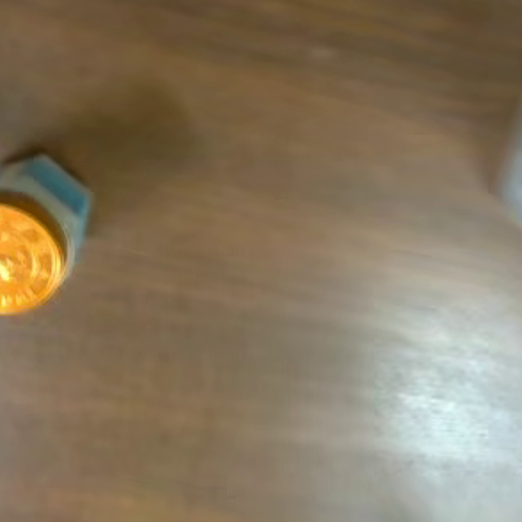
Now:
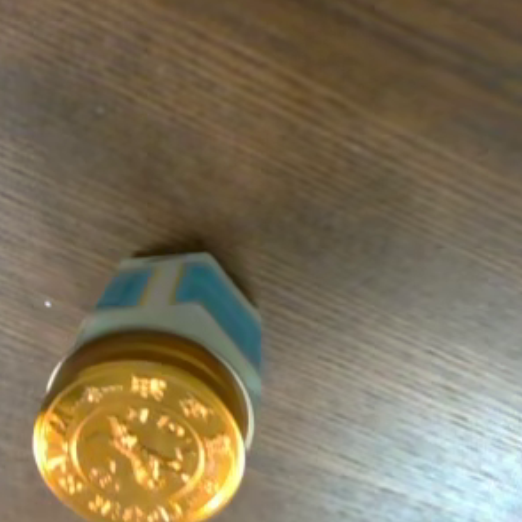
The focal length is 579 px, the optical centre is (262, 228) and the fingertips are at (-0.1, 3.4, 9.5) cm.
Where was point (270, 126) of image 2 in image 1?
[64, 65]
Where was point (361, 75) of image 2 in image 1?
[113, 22]
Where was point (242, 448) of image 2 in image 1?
[59, 253]
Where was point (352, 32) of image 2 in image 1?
out of view
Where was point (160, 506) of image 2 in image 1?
[20, 293]
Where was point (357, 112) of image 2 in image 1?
[117, 46]
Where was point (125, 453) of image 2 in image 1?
out of view
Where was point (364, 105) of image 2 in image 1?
[121, 40]
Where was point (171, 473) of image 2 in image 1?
[19, 270]
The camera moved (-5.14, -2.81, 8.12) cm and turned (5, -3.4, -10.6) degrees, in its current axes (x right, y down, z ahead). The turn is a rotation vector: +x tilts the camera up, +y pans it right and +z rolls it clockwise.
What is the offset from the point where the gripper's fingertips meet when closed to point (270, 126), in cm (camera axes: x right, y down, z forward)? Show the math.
In image 1: (64, 65)
Lens distortion: small
Without the rotation = (64, 65) rotated by (-5, 3.4, 10.6) degrees = (133, 91)
Shift in x = 133 - 270 = -137 px
Pixels from centre = 133 - 262 = -129 px
Depth = (focal length * move right - pixels from centre * move ahead) / shift = (579 * (-5.14) - (-129) * 8.12) / (-137) = (-2976.06 - (-1047.48)) / (-137) = -1928.58 / (-137) = 14.1 cm
Right of the camera = (x - centre x) * depth / focal length = (270 - 262) * 14.1 / 579 = 0.2 cm
Down from the camera = (y - centre y) * depth / focal length = (126 - 228) * 14.1 / 579 = -2.5 cm
From the fingertips = (right, down, depth) - fingertips = (0.2, -2.5, 14.1) - (-0.1, 3.4, 9.5) = (0.3, -5.9, 4.6) cm
Between the fingers? no
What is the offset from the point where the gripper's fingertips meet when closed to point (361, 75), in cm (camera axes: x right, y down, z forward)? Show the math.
In image 1: (113, 22)
Lens distortion: small
Without the rotation = (113, 22) rotated by (-5, 3.4, 10.6) degrees = (187, 59)
Shift in x = 187 - 361 = -174 px
Pixels from centre = 187 - 262 = -75 px
Depth = (focal length * move right - pixels from centre * move ahead) / shift = (579 * (-5.14) - (-75) * 8.12) / (-174) = (-2976.06 - (-609)) / (-174) = -2367.06 / (-174) = 13.6 cm
Right of the camera = (x - centre x) * depth / focal length = (361 - 262) * 13.6 / 579 = 2.3 cm
Down from the camera = (y - centre y) * depth / focal length = (75 - 228) * 13.6 / 579 = -3.6 cm
From the fingertips = (right, down, depth) - fingertips = (2.3, -3.6, 13.6) - (-0.1, 3.4, 9.5) = (2.4, -7.0, 4.1) cm
Between the fingers? no
